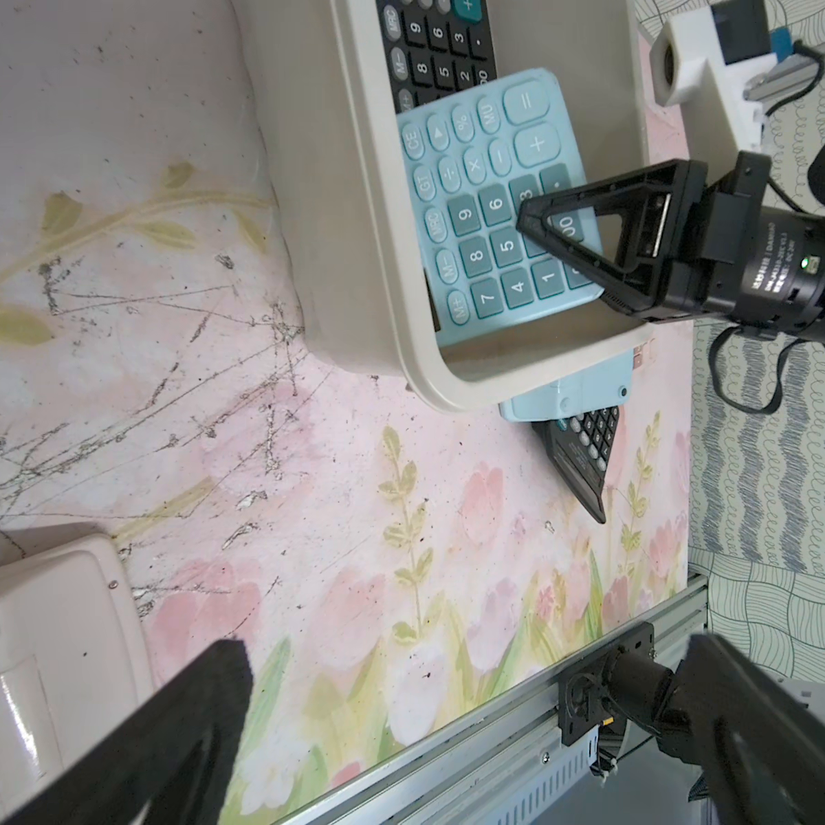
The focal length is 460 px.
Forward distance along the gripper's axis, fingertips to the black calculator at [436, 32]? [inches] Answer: 11.8 in
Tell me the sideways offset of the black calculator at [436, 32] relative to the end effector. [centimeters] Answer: 1.9 cm left
